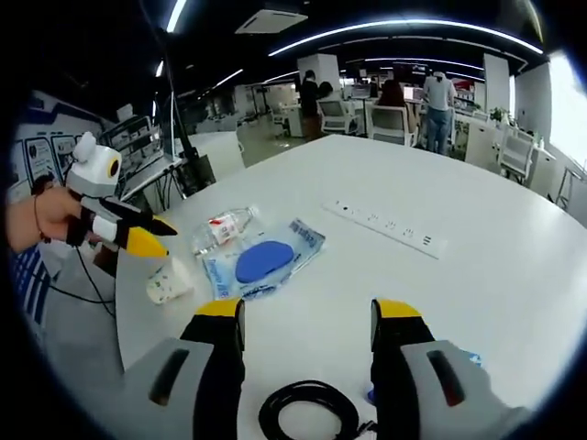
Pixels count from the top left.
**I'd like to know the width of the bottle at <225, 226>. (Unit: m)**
Around 0.058 m, I'd say.

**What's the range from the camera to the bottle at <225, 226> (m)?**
Close to 0.374 m.

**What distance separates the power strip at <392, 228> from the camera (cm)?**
I'd estimate 36.2 cm.

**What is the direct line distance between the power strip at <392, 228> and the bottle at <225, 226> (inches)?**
Roughly 13.3 in.

